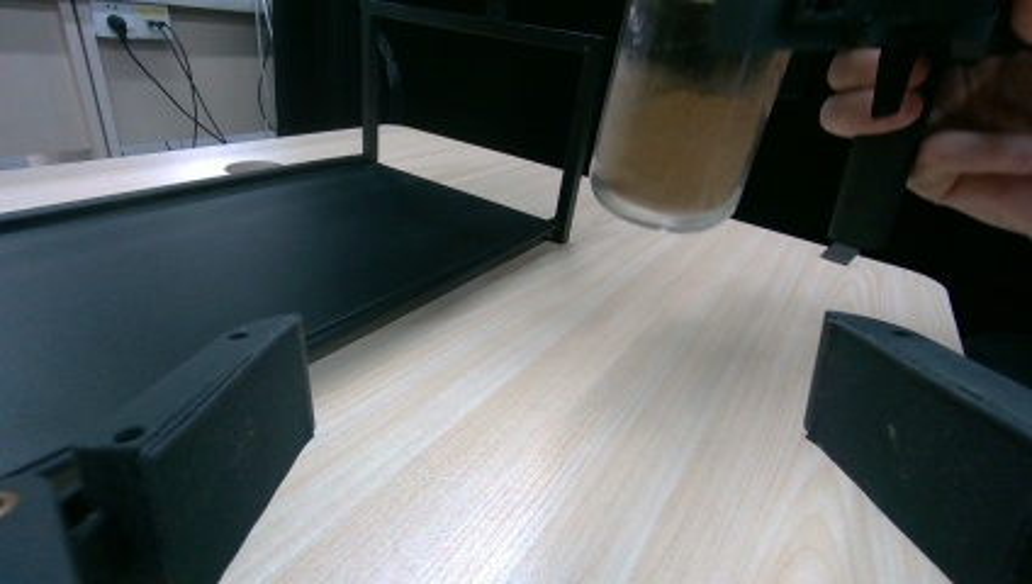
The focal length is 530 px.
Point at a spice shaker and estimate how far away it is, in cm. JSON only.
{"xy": [692, 91], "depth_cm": 16.7}
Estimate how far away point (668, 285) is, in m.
0.329
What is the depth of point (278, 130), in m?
1.456
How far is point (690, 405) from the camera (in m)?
0.227
